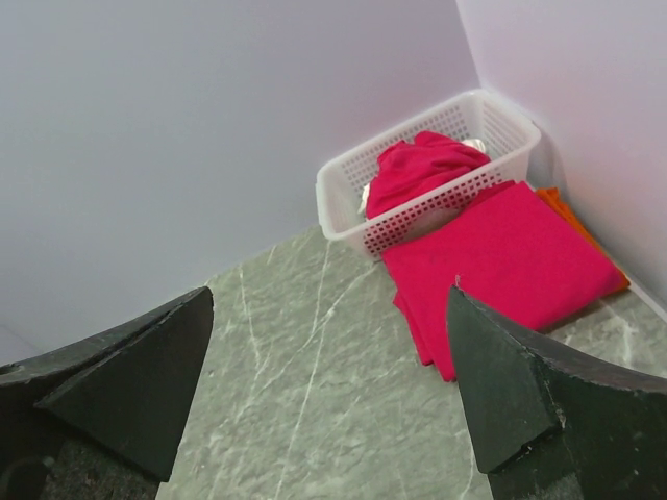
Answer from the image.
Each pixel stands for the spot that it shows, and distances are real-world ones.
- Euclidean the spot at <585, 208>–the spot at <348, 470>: 46.3 centimeters
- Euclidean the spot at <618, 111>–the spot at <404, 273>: 30.7 centimeters
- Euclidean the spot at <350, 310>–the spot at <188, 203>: 41.8 centimeters
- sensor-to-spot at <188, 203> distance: 82.7 centimeters
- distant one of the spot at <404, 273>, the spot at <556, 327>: the spot at <404, 273>
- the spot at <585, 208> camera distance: 56.4 centimeters
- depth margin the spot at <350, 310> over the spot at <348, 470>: 18.1 centimeters
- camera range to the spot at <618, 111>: 40.0 centimeters
